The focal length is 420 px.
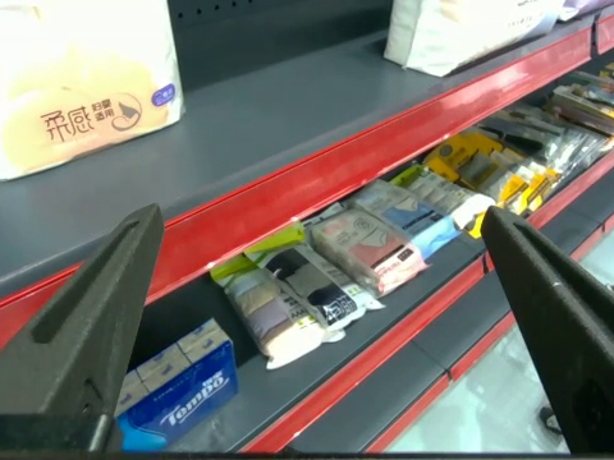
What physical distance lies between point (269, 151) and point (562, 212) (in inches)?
58.57

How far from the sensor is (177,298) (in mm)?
744

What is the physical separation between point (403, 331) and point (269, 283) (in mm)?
240

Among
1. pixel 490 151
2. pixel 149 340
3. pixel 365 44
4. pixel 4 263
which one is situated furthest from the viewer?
pixel 490 151

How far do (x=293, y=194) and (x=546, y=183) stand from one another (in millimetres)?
786

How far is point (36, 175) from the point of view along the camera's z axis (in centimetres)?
27.3

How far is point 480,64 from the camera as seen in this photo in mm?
404

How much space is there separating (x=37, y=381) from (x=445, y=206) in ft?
2.75

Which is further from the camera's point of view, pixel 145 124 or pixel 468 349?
pixel 468 349

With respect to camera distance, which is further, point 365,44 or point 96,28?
point 365,44

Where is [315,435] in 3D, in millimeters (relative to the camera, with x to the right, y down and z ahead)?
(18, 461, 934)

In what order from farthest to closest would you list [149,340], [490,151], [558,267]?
[490,151], [149,340], [558,267]

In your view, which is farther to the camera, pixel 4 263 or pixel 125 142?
pixel 125 142

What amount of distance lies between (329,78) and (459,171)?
655 millimetres

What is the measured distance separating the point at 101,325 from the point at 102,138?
0.776 ft

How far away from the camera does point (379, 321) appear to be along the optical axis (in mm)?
697

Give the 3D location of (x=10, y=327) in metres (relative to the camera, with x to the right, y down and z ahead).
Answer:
(-0.159, 0.052, 0.218)

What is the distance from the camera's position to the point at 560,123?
1.06 metres

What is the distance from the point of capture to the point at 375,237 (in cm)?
77.8

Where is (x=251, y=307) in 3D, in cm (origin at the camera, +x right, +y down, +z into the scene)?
(-9.2, 12.9, 69.0)

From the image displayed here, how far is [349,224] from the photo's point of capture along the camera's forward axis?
81.1 cm

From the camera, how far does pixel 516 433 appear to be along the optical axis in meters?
1.08

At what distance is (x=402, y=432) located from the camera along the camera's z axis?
1.01 metres
